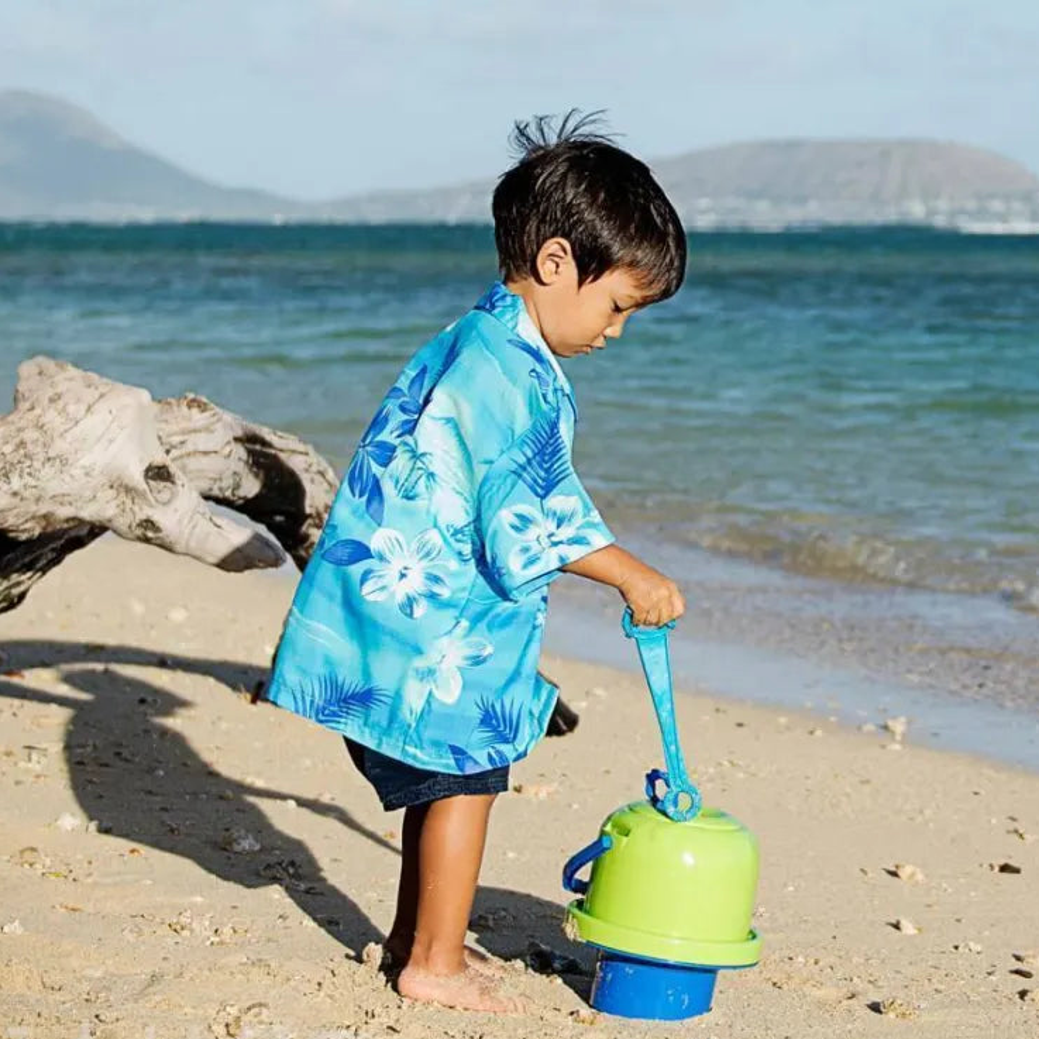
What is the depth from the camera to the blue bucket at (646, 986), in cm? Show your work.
Opposite edges: (592, 982), (713, 999)
Real size across the line of sight ~ 21.6 cm
Size in pixels = sqrt((713 - 592)**2 + (999 - 982)**2) = 122 px
Focal length ~ 1910 px
Depth = focal length * real size / size in pixels = 1910 * 21.6 / 122 = 338.2 cm
